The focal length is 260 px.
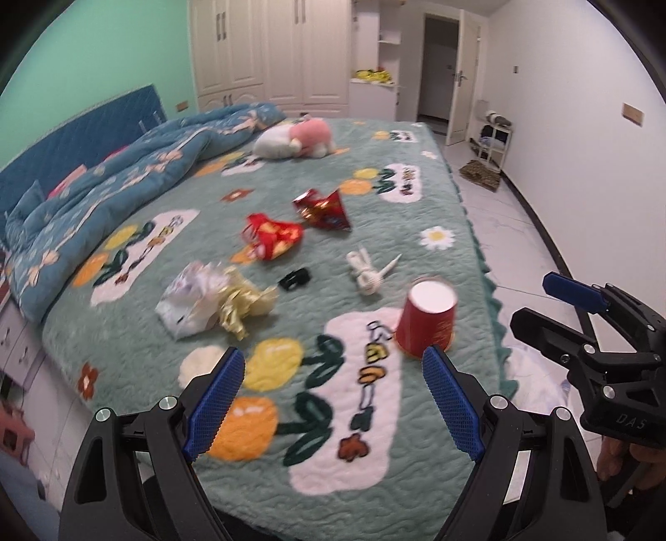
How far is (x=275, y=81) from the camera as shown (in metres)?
1.75

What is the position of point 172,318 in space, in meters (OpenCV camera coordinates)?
(-0.231, 0.046, 0.318)

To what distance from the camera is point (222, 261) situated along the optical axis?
17.00 inches

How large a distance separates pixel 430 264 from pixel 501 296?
0.90 meters

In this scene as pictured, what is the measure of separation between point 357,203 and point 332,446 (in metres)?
0.47

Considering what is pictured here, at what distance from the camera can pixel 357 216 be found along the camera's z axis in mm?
502

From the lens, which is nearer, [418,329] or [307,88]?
[418,329]

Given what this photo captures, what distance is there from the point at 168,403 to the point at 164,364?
29.2 cm

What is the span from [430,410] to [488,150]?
120.96 inches

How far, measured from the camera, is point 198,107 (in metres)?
1.99

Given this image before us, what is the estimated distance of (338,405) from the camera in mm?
260

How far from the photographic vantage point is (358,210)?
517mm

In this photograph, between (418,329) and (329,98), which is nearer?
(418,329)

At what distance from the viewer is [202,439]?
0.07 m

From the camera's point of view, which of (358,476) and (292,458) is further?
(292,458)

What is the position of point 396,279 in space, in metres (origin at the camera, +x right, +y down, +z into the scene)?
(0.099, -0.010, 0.387)

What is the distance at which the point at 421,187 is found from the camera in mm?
594

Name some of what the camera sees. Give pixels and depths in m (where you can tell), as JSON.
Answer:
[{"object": "red paper cup", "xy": [427, 318], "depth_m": 0.239}, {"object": "bunched blue quilt", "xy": [108, 183]}, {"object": "green patterned bed cover", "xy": [416, 491], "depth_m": 0.181}, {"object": "coiled white cable", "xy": [369, 273]}]
